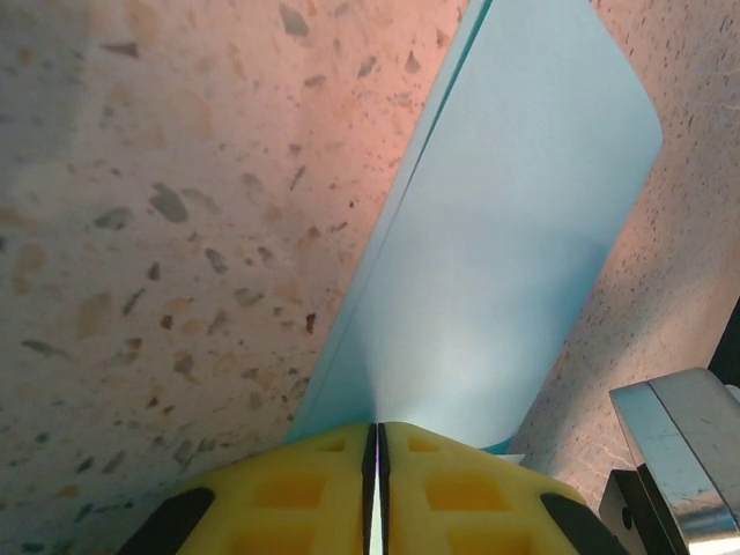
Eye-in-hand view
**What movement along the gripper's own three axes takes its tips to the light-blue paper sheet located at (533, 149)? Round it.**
Right: 3 cm; up: 5 cm; forward: 3 cm

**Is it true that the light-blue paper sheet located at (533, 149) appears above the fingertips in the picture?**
Yes

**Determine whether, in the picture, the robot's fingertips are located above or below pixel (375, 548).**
Above

